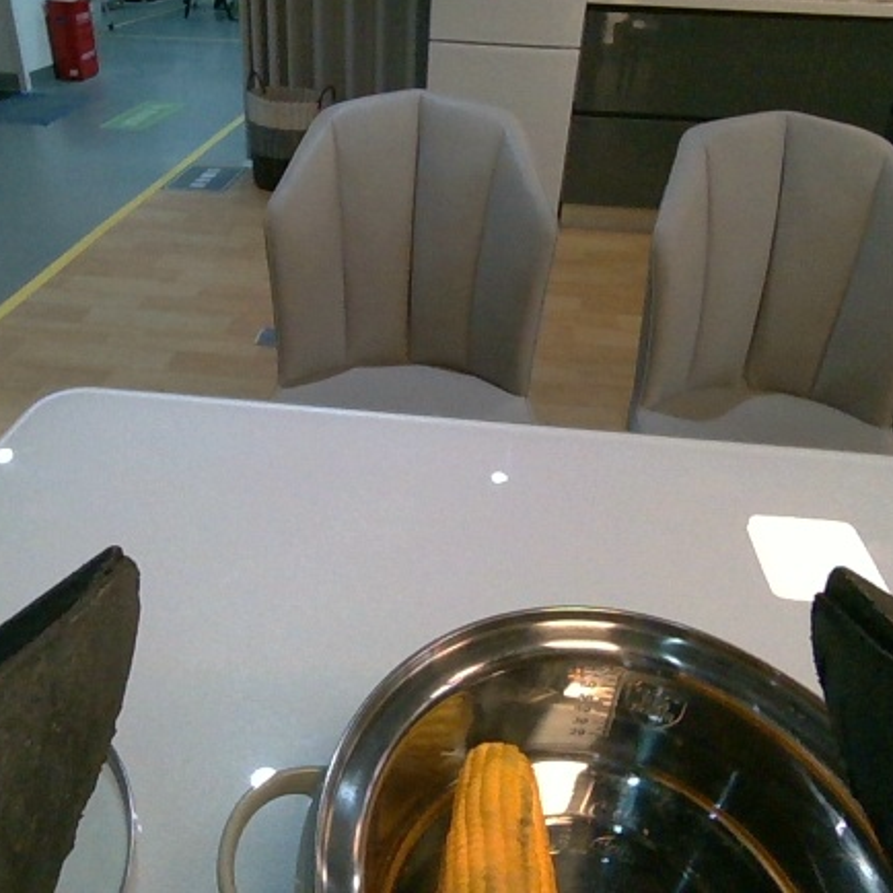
### How far forward until the jaws are level with the pot near (x=381, y=772)? (in millimeters)
136

### How much does the wrist need to advance for the fingertips to be even with the corn near (x=496, y=834)? (in millimeters)
130

### How should I move, left or right, to get my gripper in line with the pot near (x=381, y=772)?
left

### The corn near (x=496, y=834): left or right of the hand?
right

